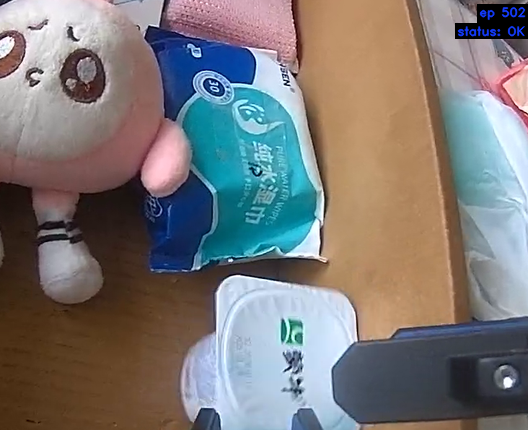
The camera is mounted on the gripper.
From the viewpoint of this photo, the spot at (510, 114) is 30.4 cm away.
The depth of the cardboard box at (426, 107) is 22.4 cm.
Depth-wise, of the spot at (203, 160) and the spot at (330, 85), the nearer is the spot at (203, 160).
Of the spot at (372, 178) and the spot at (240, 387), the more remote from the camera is the spot at (372, 178).
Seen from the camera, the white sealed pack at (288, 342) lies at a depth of 20.0 cm.
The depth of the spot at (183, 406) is 22.0 cm.
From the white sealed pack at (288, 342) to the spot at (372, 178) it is 8.6 cm.
